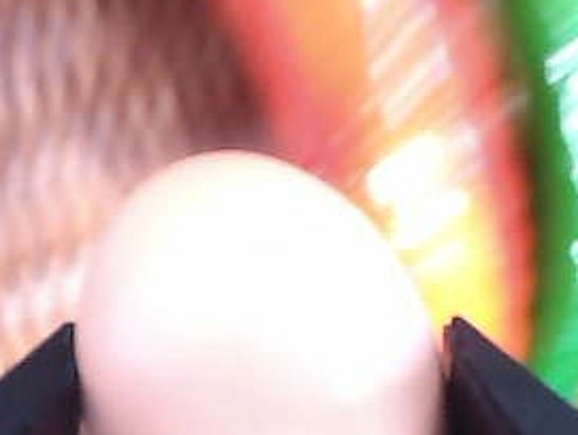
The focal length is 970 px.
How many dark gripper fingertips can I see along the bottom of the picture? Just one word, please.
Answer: Two
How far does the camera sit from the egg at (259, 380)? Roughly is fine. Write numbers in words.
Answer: Ten centimetres.
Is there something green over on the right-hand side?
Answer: Yes, there is something green along the right edge.
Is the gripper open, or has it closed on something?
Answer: It looks closed around a pale, rounded, egg-like object.
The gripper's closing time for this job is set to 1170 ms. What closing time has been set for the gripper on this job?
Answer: The closing time is set to 1170 ms.
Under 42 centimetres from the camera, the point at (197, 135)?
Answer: Yes.
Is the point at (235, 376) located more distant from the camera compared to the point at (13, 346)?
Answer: No.
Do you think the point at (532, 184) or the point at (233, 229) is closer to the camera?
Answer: The point at (233, 229).
